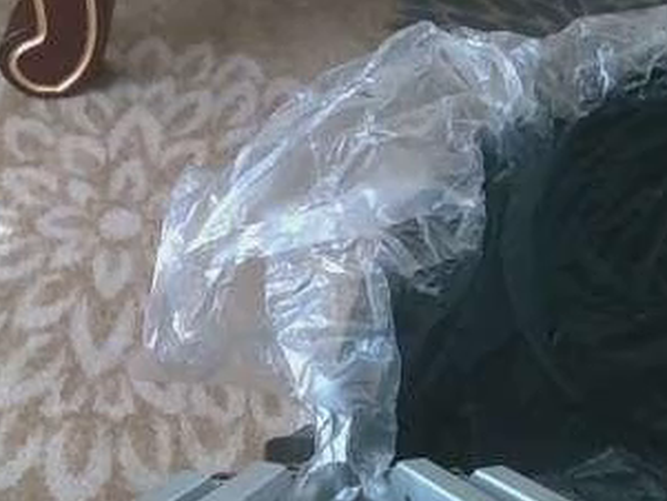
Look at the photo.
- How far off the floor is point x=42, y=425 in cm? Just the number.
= 0.0
